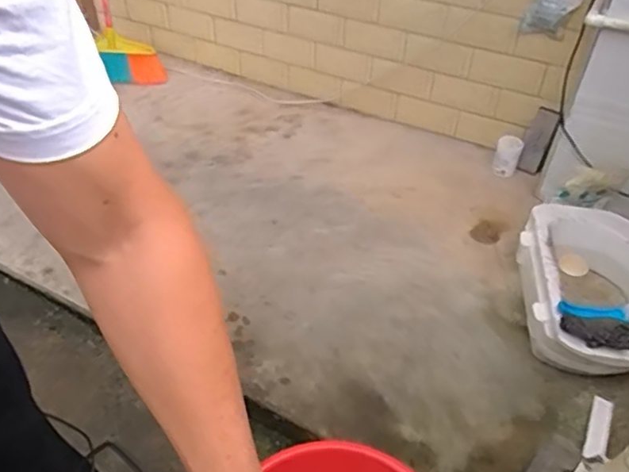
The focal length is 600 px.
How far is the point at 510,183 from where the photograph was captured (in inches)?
70.74

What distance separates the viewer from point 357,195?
1792mm

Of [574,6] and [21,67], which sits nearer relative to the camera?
[21,67]

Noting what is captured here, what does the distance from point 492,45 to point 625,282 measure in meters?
0.741

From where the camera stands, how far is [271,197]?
177.3cm

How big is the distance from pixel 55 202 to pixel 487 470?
111.1cm

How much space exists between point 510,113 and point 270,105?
797 millimetres

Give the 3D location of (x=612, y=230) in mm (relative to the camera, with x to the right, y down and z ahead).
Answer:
(744, -12, 1523)

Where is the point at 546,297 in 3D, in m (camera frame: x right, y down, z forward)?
(0.515, 0.138, 1.347)

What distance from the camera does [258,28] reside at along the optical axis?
2073 millimetres

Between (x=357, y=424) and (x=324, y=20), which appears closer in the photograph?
(x=357, y=424)

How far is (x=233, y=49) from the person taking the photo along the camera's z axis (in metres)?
2.161

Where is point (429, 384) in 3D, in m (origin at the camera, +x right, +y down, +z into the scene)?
(0.258, 0.336, 1.345)

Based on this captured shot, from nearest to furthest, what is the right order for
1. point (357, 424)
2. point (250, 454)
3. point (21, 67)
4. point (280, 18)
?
point (21, 67), point (250, 454), point (357, 424), point (280, 18)

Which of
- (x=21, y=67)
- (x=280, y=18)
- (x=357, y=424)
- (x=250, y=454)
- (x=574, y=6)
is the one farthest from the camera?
(x=280, y=18)

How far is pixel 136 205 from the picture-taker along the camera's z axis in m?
0.366

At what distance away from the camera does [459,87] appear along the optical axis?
73.25 inches

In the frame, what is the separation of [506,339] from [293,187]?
74.2 cm

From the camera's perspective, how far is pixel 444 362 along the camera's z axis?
140.1 centimetres

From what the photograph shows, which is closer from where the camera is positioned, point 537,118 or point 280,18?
point 537,118

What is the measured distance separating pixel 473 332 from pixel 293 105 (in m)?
1.044

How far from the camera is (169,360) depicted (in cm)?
38.6

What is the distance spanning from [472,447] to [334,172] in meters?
0.924
